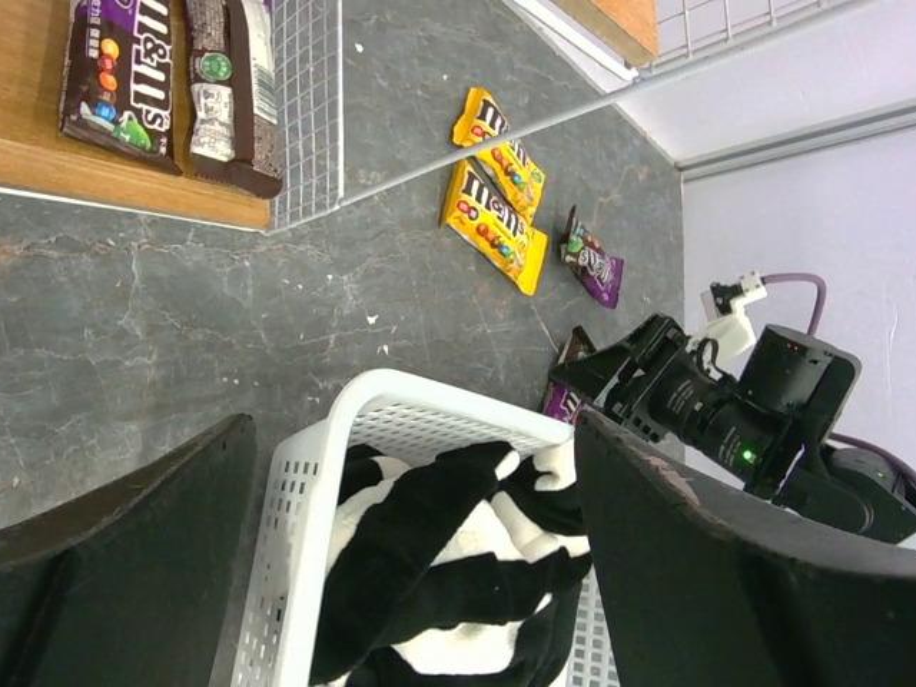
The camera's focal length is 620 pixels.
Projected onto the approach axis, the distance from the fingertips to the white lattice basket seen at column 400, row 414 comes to 11.4 centimeters.
